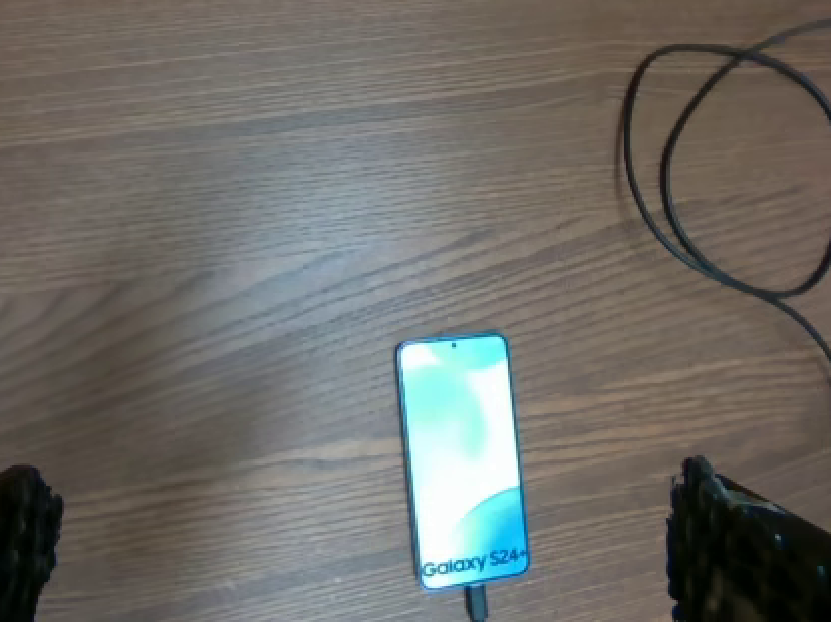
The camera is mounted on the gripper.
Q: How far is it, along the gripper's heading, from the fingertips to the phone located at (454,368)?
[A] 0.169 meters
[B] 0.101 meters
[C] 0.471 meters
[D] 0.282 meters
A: [D]
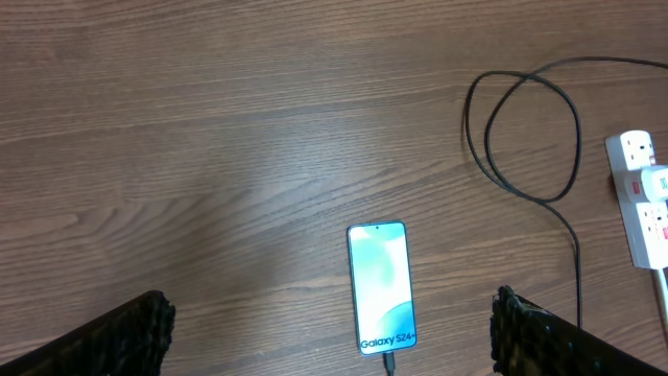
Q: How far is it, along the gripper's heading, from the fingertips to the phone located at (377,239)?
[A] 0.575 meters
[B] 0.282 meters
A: [B]
